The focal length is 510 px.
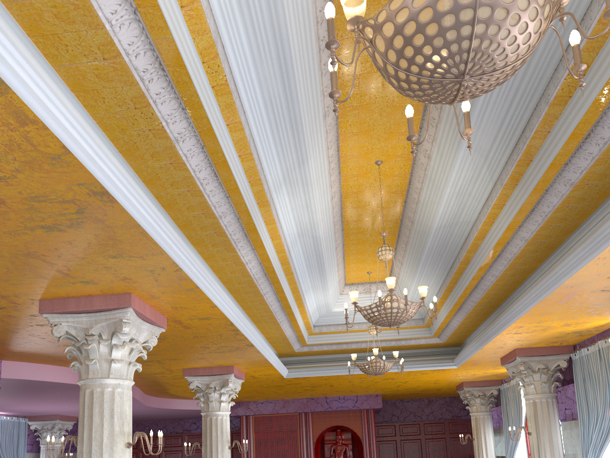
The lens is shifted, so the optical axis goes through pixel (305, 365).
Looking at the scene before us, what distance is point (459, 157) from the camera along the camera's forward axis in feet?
17.6

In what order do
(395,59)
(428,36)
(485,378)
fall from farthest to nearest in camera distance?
(485,378) → (395,59) → (428,36)

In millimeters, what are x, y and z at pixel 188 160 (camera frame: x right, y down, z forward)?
(-933, -1645, 4088)

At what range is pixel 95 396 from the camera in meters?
5.59

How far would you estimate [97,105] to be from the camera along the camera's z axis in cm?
339

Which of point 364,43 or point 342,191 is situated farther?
point 342,191

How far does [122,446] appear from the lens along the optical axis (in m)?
5.64

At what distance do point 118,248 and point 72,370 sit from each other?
2214 millimetres

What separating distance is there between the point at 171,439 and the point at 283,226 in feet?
47.2

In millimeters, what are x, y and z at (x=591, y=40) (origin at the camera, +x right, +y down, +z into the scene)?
(1925, -2186, 3430)

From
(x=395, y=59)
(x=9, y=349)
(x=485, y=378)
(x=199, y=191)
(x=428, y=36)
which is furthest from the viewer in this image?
(x=485, y=378)

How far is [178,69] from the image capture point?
3.24m

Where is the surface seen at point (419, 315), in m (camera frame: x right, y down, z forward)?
(2.52, -1.12, 11.21)

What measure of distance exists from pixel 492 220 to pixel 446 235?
1246 millimetres

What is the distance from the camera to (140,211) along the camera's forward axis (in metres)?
3.80

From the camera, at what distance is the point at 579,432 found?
9.21m

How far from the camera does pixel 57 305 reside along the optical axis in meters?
5.54

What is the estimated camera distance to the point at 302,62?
410 centimetres

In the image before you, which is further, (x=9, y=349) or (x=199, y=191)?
(x=9, y=349)

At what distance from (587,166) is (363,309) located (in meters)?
2.53

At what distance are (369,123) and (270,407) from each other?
12.1m

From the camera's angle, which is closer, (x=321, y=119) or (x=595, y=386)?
(x=321, y=119)

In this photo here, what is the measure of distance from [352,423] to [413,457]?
10.1 ft
